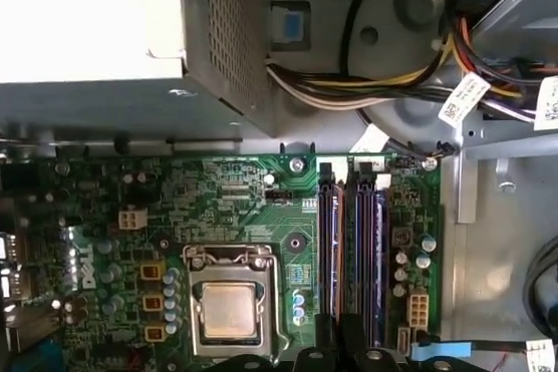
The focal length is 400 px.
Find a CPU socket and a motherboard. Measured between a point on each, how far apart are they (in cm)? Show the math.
CPU socket: at (236, 317), depth ≈ 22.5 cm
Motherboard: at (153, 269), depth ≈ 22.1 cm
Offset across the image ≈ 5.4 cm
Depth offset = 22.5 - 22.1 = 0.4 cm
Total distance = √(offset across the image² + depth offset²) = √(5.4² + 0.4²) = 5.4 cm
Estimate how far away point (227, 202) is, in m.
0.22
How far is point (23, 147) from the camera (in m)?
0.21
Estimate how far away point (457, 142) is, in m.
0.22
